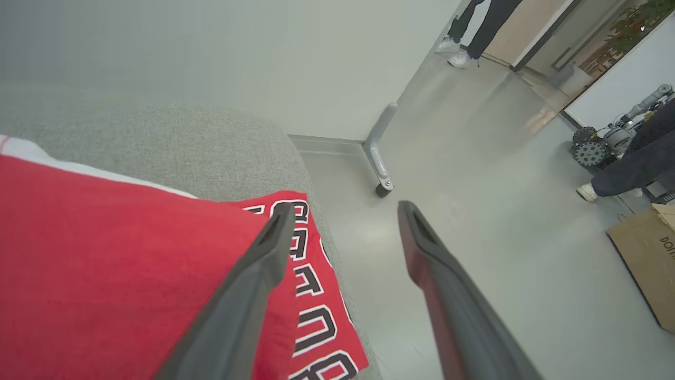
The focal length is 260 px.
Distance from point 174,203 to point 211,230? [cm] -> 2.7
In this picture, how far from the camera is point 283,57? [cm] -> 59.0
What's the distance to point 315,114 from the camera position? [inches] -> 29.5
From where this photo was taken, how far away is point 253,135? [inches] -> 12.4
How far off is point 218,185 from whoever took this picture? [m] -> 0.239
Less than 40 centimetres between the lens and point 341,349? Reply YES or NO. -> YES
